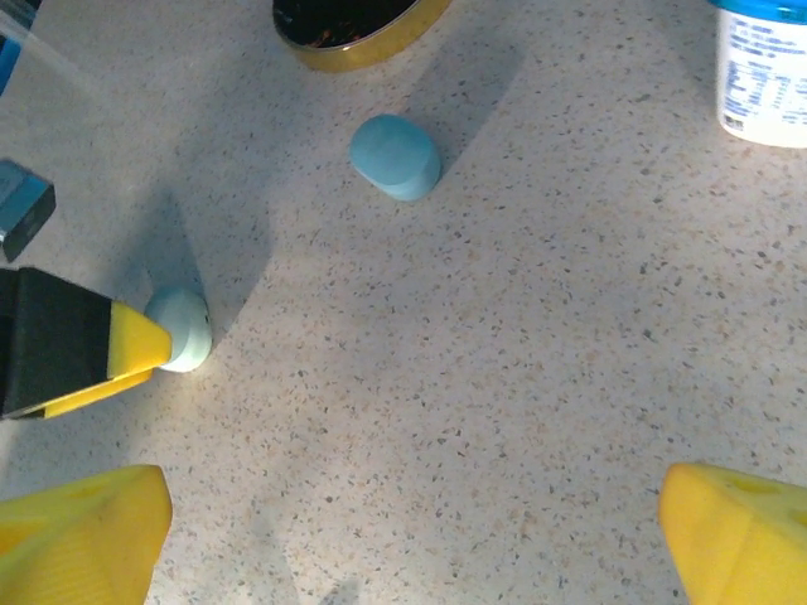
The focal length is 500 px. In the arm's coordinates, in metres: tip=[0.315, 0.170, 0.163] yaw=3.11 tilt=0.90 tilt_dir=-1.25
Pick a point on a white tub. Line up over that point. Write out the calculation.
White tub: pixel (763, 62)
Going straight down, the gripper lands at: (544, 493)
Gap right in the picture ~ 0.104 m
Gap up in the picture ~ 0.147 m
Picture right, in the arm's axes = (cos(yaw), sin(yaw)) = (cos(3.11), sin(3.11)) = (-1.000, 0.032)
Picture up, in the arm's axes = (-sin(yaw), cos(yaw)) = (-0.032, -1.000)
Move = gap right * picture right + gap up * picture up = 0.104 * (-1.000, 0.032) + 0.147 * (-0.032, -1.000) = (-0.109, -0.144) m
Goal = tip + move = (0.315, 0.170) + (-0.109, -0.144) = (0.206, 0.026) m
Length of the move = sqrt((-0.109)**2 + (-0.144)**2) = 0.181 m
Lined up before the move (within 0.02 m)? 0.181 >= 0.02, so no
